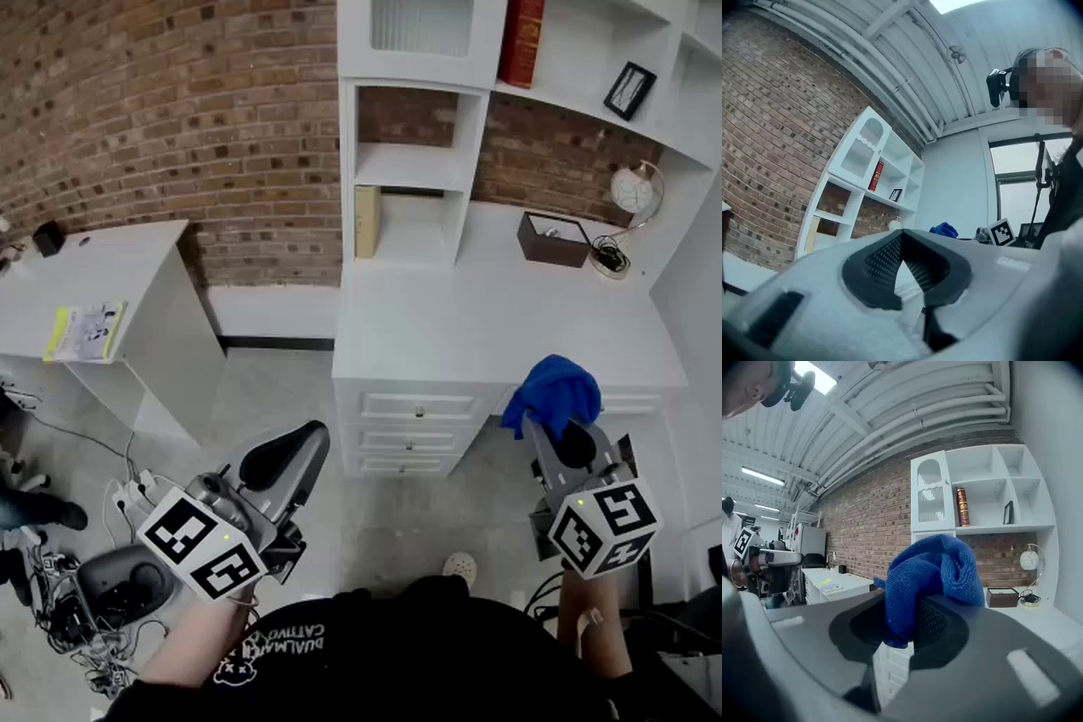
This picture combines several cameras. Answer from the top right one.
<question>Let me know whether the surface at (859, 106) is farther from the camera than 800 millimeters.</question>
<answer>yes</answer>
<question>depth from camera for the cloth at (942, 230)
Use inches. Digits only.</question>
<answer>11.5</answer>
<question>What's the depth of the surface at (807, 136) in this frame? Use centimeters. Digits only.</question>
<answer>67.4</answer>
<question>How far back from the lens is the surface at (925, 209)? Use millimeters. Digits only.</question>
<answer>1368</answer>
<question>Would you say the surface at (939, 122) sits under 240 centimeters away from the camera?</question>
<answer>yes</answer>
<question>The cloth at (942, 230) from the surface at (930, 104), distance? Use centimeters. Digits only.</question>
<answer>190.9</answer>
